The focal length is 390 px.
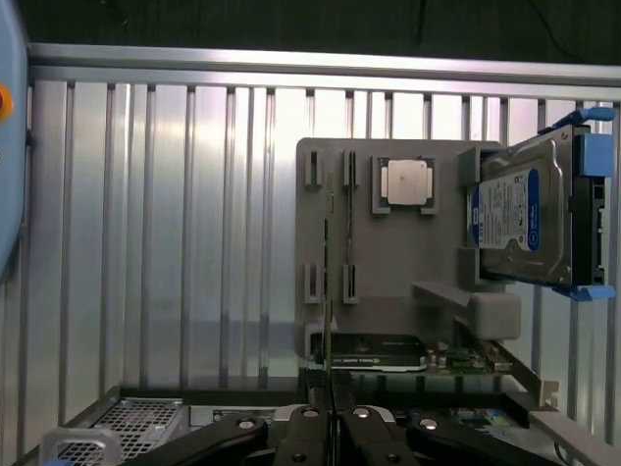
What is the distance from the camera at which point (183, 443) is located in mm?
88

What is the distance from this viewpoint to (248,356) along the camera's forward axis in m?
0.383

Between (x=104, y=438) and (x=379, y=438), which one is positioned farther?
(x=104, y=438)

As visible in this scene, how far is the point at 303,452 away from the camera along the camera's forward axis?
85 mm

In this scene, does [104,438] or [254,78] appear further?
[254,78]

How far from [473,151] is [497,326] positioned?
174 mm

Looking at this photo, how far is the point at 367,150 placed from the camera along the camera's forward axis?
38.4 centimetres

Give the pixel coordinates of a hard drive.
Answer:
(526, 214)

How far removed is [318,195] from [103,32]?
1228 millimetres

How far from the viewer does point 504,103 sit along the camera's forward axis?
0.404 m

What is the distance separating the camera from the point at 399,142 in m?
0.386

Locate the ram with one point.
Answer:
[330, 292]

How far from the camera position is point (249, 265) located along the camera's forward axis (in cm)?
38.5

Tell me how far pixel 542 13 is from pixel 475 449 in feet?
5.361

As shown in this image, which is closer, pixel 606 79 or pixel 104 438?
pixel 104 438

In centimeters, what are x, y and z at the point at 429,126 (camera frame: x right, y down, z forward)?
(12.1, -10.9, 39.4)

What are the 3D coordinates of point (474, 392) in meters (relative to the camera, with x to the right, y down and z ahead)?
(0.163, 0.160, 0.381)

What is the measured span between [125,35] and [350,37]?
72.2 cm

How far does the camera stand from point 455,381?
0.391 m
